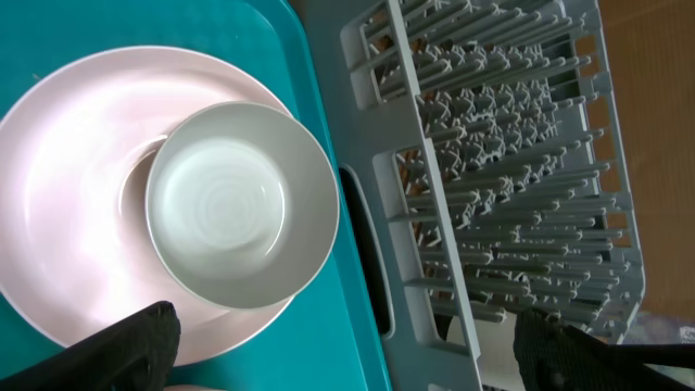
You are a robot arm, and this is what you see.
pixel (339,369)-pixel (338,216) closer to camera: Pixel (338,216)
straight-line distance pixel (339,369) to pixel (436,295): 10 centimeters
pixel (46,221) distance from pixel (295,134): 14 centimeters
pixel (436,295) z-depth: 28 centimeters
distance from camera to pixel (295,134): 23 centimeters
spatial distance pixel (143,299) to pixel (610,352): 22 centimeters
